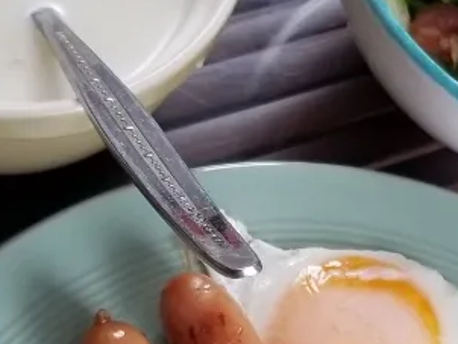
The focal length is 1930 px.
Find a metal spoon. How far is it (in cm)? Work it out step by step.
Location: (147, 152)
Endpoints: (35, 12), (244, 276)
Apparent span = √((244 - 35)² + (276 - 12)²) = 337 px
Actual span ≈ 8.1 cm
Depth = focal length · actual span / apparent span = 1930 · 8.1 / 337 = 46.4 cm
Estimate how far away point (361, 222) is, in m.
0.518
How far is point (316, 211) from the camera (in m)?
0.514
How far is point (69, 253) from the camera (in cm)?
48.7
